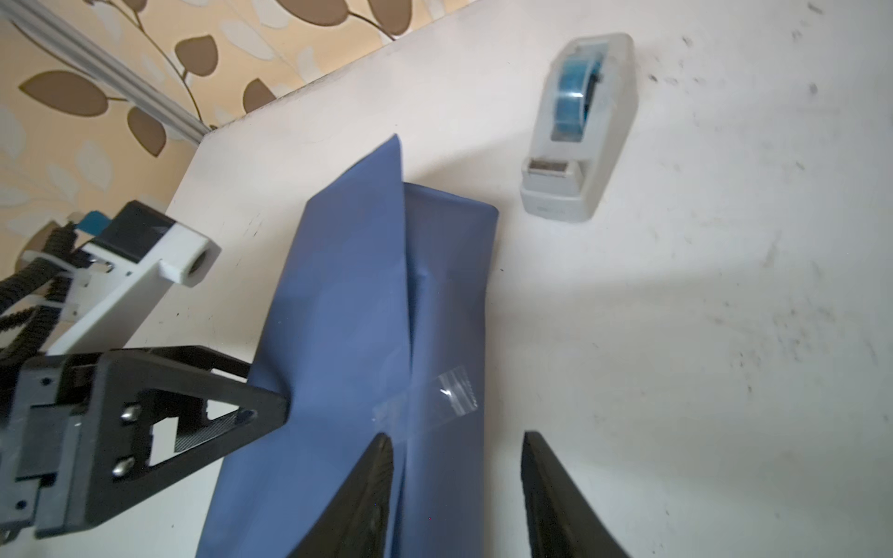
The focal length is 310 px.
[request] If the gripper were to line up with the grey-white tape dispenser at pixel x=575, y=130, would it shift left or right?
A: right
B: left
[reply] A: right
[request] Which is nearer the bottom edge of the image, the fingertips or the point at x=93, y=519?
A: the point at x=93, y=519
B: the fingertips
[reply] A: the point at x=93, y=519
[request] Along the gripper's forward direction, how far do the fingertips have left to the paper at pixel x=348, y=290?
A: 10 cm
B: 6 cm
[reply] A: 10 cm
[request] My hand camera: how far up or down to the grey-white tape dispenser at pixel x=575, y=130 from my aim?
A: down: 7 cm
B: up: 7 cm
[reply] B: up: 7 cm
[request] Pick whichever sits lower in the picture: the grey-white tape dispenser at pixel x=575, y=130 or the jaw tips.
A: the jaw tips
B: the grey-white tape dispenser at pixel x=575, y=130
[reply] A: the jaw tips
